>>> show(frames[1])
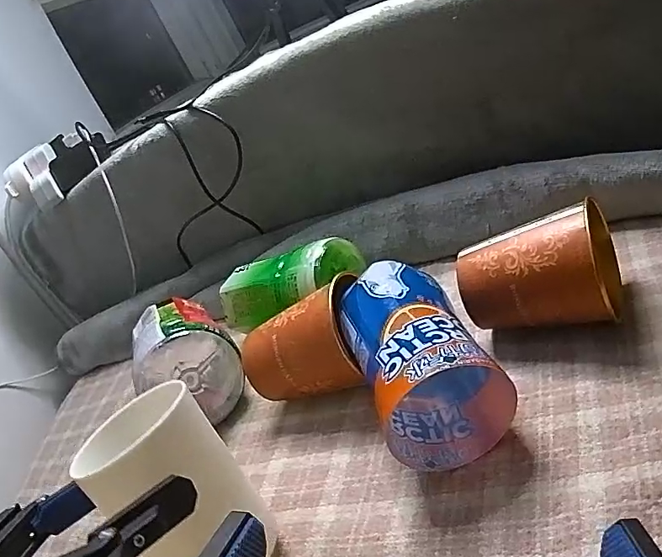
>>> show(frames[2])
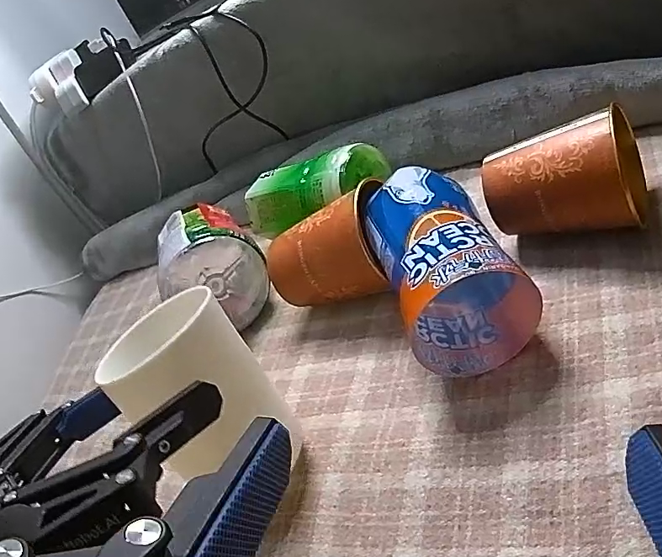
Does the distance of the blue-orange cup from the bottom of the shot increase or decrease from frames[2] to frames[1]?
Decrease.

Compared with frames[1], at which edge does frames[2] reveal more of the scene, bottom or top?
Bottom.

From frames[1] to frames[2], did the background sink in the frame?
No.

